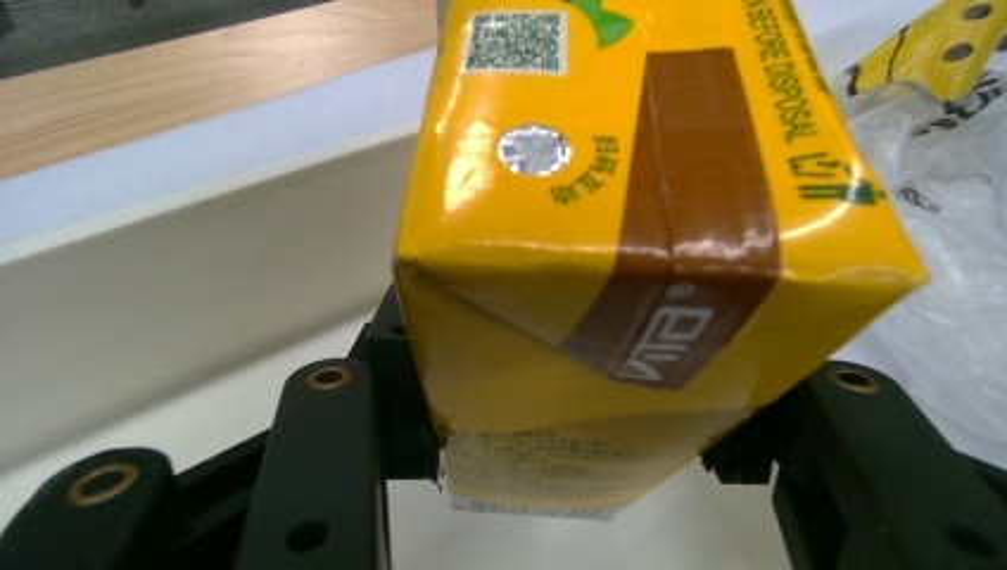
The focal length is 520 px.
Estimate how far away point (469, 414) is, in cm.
7.2
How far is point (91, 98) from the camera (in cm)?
25.5
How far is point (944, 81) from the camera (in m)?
0.268
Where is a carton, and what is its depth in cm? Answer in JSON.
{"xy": [651, 248], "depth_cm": 4.5}
